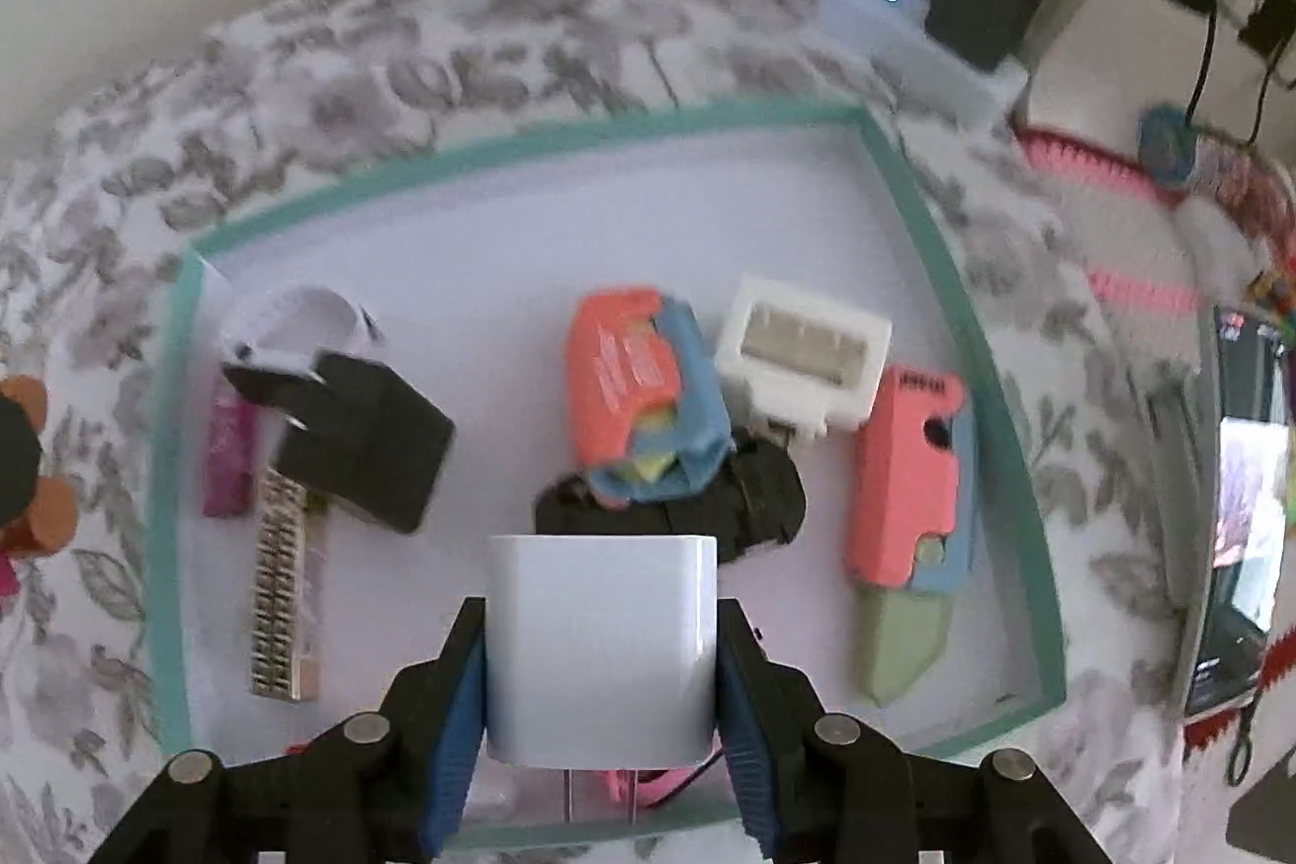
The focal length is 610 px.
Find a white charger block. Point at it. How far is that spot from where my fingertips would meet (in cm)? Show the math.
Where the fingertips would meet: at (599, 623), depth ≈ 12.9 cm
White charger block: at (601, 648), depth ≈ 9.9 cm
Ahead = object depth - fingertip depth = 9.9 - 12.9 = -3.0 cm
Right of the fingertips ≈ 0.0 cm
Down from the fingertips ≈ -0.4 cm
Total distance = √(ahead² + right² + down²) = √((-3.0)² + 0.0² + (-0.4)²) = 3.0 cm
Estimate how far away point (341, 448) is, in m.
0.152
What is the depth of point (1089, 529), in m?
0.176
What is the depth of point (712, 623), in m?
0.103
